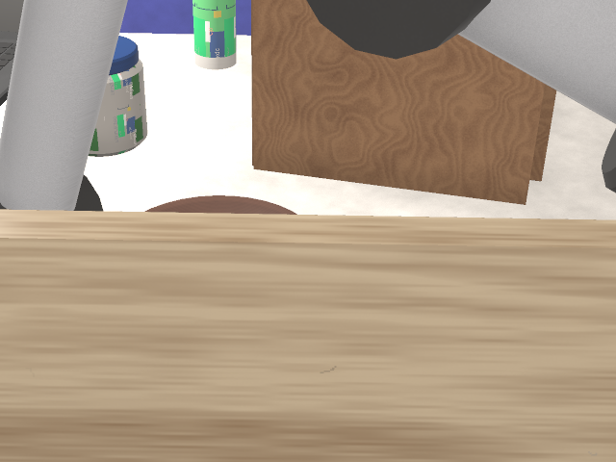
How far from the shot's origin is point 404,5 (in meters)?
0.231

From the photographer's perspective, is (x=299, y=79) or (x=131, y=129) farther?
(x=131, y=129)

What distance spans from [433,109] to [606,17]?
64.4 cm

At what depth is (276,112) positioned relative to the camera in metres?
0.904

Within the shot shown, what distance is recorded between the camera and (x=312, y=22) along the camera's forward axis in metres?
0.852

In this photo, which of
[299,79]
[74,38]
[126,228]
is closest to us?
[126,228]

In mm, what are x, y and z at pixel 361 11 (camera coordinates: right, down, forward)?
(13, -54, 238)

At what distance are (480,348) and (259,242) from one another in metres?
0.096

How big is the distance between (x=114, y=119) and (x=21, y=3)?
13.92 inches

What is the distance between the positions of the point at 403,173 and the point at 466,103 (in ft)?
0.303

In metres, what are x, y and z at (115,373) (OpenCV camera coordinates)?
(-0.074, 0.055, 0.372)

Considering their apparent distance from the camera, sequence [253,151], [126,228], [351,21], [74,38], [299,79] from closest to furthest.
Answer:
[351,21] < [126,228] < [74,38] < [299,79] < [253,151]

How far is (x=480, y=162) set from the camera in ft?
2.892

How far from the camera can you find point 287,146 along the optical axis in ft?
3.019

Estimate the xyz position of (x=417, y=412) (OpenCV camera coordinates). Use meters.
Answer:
(0.043, 0.072, 0.383)

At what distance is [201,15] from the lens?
44.50 inches

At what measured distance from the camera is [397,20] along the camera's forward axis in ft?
0.768

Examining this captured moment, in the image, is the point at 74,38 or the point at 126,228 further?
the point at 74,38

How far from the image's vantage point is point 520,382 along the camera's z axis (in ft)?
1.232

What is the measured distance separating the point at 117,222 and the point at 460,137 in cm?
56.8

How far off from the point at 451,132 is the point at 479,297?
0.535 meters

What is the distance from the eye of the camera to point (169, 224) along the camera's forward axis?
0.351 meters

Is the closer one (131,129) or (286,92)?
(286,92)
